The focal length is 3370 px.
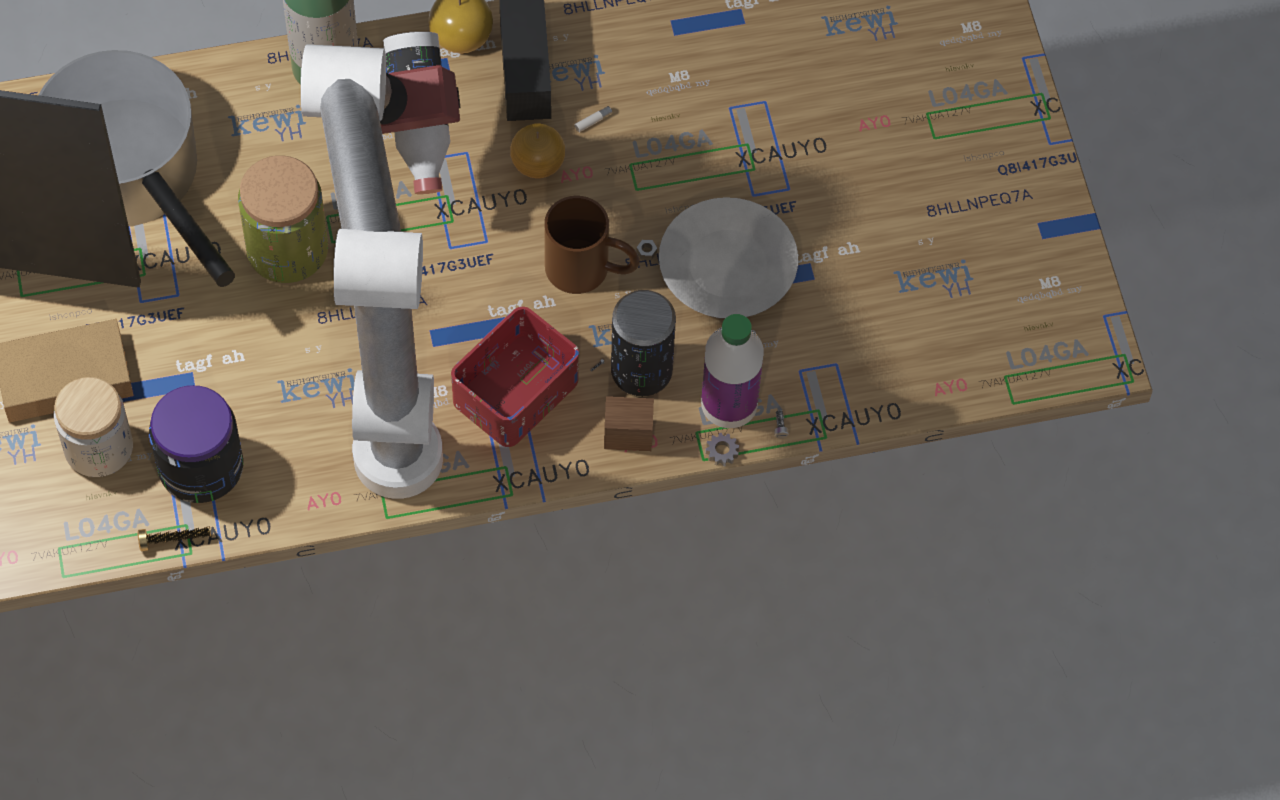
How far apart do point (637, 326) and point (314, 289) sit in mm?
382

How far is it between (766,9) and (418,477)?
716 mm

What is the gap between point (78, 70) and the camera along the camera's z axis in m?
3.659

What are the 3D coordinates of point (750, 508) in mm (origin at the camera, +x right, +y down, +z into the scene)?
(139, 137, 4240)

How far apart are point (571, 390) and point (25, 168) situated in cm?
62.5

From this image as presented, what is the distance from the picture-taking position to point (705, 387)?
3.519 metres

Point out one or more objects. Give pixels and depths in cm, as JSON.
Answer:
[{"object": "jar", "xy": [93, 427], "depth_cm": 343.5}, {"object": "gear", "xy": [725, 442], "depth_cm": 354.6}]

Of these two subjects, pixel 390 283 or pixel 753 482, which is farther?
pixel 753 482

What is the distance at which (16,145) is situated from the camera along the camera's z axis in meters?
3.313

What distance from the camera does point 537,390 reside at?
357.4 cm

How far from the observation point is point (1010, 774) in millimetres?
4082

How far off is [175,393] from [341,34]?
46.8 centimetres

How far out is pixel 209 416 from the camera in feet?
11.268

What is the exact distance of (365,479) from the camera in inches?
137.81

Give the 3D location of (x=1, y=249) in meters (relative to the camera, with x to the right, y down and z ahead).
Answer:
(-0.666, -0.157, 3.509)

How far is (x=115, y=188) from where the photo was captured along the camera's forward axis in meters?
3.359

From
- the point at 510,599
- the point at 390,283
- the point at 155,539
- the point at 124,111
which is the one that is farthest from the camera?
the point at 510,599
